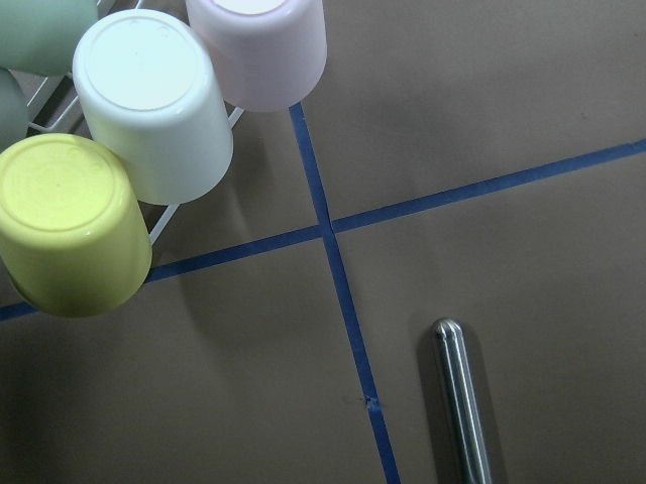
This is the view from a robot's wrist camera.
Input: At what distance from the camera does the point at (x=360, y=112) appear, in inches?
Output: Estimated at 13.6 inches.
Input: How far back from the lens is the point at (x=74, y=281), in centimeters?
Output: It's about 21.7 centimeters away.
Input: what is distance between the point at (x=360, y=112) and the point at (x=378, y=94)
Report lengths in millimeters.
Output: 18 millimeters
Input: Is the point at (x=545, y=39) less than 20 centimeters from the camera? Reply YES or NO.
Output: NO
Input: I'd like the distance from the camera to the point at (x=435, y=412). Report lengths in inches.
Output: 13.6 inches from the camera.
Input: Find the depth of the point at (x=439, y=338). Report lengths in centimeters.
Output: 33.2 centimeters from the camera.
